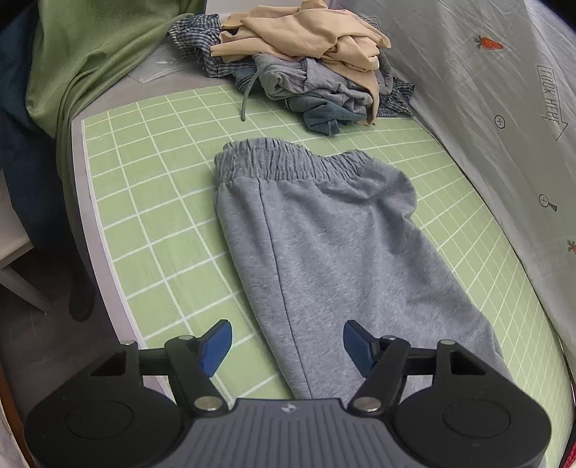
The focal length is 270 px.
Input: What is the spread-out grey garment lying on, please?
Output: On a green grid mat.
Input: At what distance from the camera does pixel (227,414) appear?
Output: approx. 57 millimeters
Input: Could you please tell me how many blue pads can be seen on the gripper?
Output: There are two blue pads on the gripper.
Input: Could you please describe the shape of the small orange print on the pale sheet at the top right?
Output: The orange print is shaped like a carrot.
Input: Can you tell how far the elastic waistband at (284,162) is from the camera?
Output: approx. 281 millimeters
Input: How distant is the green grid mat at (144,216) from the elastic waistband at (284,162)?
Output: approx. 159 millimeters
